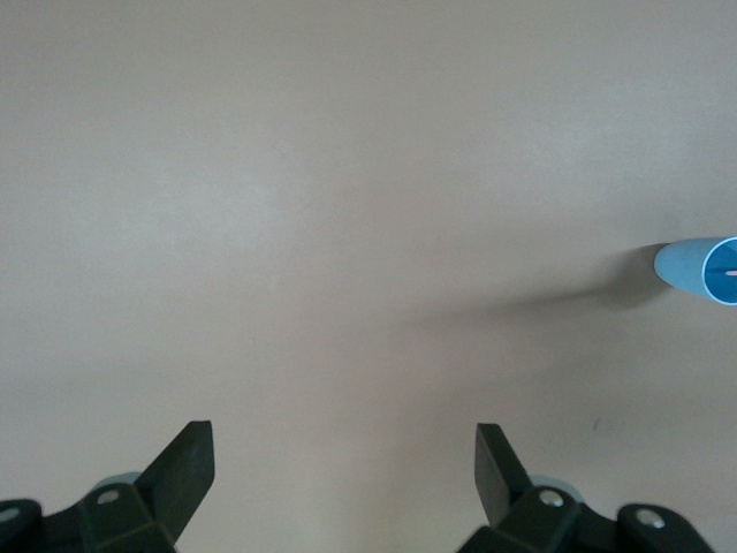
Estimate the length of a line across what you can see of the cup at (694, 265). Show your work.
Actual size ≈ 6.8 cm
Edge pixels: (694, 239), (694, 294)
Size in pixels = 294 - 239 = 55 px
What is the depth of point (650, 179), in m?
0.582
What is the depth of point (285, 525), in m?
0.640
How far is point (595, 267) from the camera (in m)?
0.598
